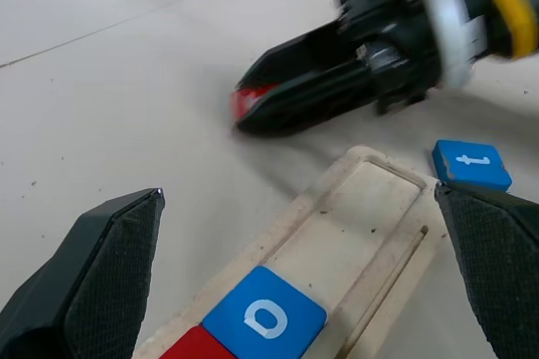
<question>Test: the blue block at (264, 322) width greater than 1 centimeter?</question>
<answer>Yep.</answer>
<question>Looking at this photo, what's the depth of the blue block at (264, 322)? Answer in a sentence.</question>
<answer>The blue block at (264, 322) lies at roughly 0.129 meters from the camera.</answer>
